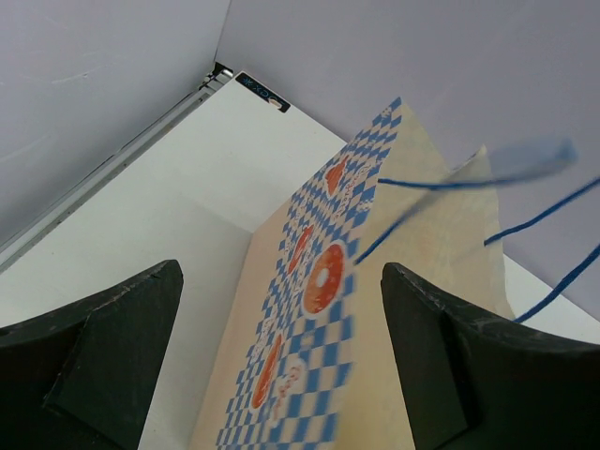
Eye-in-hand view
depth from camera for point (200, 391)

388 mm

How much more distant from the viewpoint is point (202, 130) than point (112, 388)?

481 mm

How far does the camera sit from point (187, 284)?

443 mm

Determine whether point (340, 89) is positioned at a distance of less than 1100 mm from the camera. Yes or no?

yes

